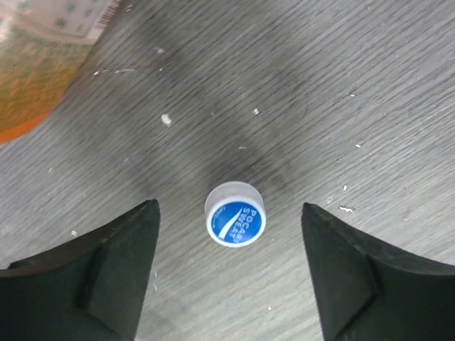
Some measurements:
Subtracting the camera distance of the small white bottle cap at (235, 214) from that of the orange bottle at (13, 44), is the result negative or positive? Return JSON.
Answer:
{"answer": "negative"}
If a cord tied at the lens exactly reached the orange bottle at (13, 44), would it be too short for the small white bottle cap at (235, 214)? Return JSON.
Answer:
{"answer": "yes"}
If this image were shown on a transparent display and viewed from its back, is the small white bottle cap at (235, 214) to the left or right of the orange bottle at (13, 44)? Return JSON.
Answer:
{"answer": "left"}
Suppose the orange bottle at (13, 44) got nudged directly toward the small white bottle cap at (235, 214). Would it move to the right or left in the image? Return JSON.
Answer:
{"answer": "right"}
